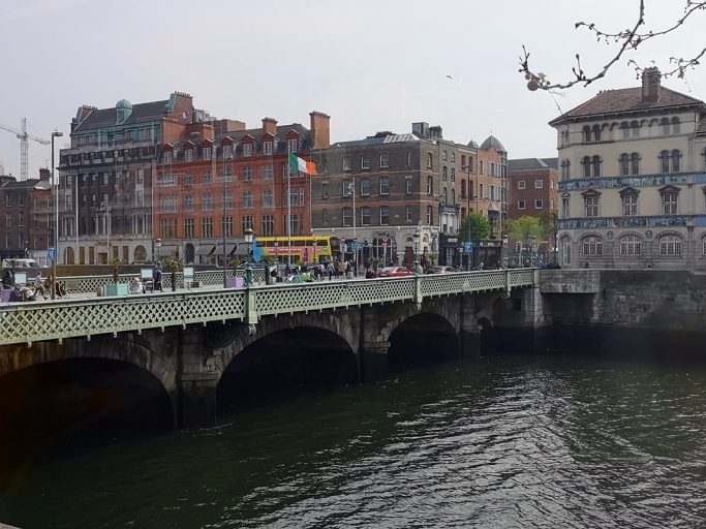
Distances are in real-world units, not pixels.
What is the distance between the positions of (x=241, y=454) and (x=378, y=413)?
8631 millimetres

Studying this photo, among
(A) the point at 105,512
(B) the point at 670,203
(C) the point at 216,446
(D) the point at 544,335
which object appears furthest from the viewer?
(B) the point at 670,203

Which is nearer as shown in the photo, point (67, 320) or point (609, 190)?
point (67, 320)

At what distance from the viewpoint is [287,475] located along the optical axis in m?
25.8

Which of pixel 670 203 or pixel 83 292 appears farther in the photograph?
pixel 670 203

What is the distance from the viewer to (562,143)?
7661 cm

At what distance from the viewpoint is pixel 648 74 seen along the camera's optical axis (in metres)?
68.7

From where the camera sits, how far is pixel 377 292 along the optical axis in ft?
129

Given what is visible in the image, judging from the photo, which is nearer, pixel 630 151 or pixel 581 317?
pixel 581 317

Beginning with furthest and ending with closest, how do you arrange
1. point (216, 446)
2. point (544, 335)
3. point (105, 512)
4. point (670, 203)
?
point (670, 203)
point (544, 335)
point (216, 446)
point (105, 512)

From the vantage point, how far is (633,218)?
240ft

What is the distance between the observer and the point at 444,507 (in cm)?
2314

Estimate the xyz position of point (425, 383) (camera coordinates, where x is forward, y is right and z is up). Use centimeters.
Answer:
(4235, 360, -597)

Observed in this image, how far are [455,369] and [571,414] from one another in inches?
483

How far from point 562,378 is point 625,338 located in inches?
566

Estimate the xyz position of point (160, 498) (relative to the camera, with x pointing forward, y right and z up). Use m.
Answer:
(23.09, -5.30, -6.46)

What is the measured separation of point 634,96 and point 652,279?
927 inches

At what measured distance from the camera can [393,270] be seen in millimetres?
64215

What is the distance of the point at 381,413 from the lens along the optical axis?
1381 inches

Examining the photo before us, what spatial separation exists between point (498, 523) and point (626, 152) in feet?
188

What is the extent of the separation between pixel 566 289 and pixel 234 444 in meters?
35.2

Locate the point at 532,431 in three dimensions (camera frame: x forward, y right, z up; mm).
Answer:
(32221, 6797, -6322)

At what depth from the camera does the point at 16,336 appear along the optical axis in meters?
22.0
